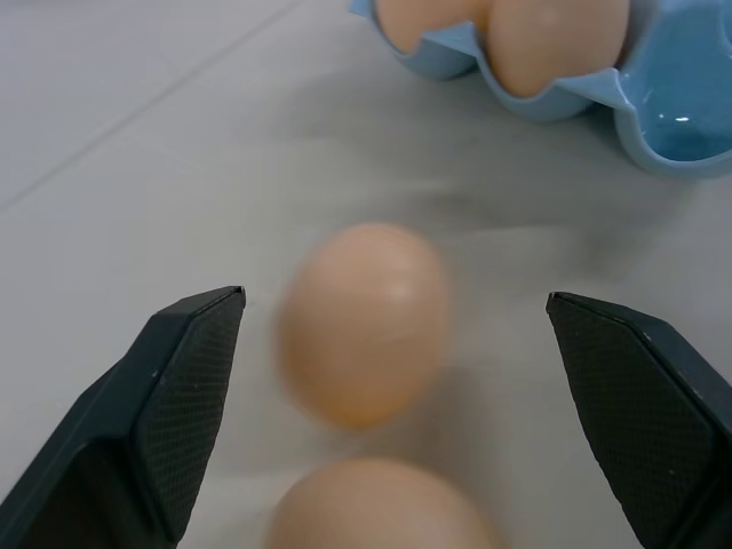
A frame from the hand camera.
Along the camera's viewing axis, the spot at pixel (169, 445) is 64 mm out.
From where the picture was taken, the spot at pixel (676, 175) is about 133 mm away.
Comparing the spot at pixel (378, 344) and the spot at pixel (655, 319), the more distant object is the spot at pixel (378, 344).
From the lens, the spot at pixel (590, 63) is about 136 mm away.
By my estimate, the spot at pixel (572, 390) is 88 mm from the camera.
Measured in 3D, the distance from the spot at pixel (655, 319) to the spot at pixel (169, 445) is 80 mm.
Taking depth into account, the spot at pixel (676, 175) and the spot at pixel (378, 344) are 107 mm apart.
The spot at pixel (629, 283) has a depth from the camera of 126 mm.
